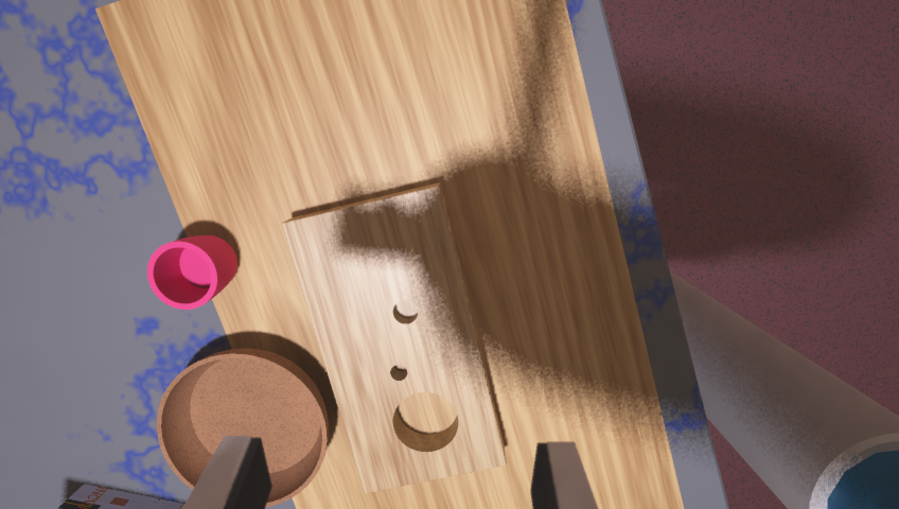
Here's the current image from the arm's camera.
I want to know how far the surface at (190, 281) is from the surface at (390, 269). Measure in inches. 4
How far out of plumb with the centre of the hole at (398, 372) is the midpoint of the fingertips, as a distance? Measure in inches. 2
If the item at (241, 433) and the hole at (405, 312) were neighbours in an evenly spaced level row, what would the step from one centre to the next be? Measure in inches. 4
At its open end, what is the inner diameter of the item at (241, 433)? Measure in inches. 4
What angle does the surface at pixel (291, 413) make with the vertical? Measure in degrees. 90
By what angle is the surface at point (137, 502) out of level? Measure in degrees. 90
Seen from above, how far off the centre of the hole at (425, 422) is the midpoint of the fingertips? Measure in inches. 3
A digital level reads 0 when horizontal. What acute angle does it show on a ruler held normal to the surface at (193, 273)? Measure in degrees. 90
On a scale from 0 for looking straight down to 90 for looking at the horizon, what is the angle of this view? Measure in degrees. 12
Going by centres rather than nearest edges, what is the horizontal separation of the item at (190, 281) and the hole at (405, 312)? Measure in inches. 5
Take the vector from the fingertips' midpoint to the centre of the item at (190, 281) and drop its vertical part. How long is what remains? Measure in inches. 5
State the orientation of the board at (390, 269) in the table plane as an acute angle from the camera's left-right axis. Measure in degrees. 77
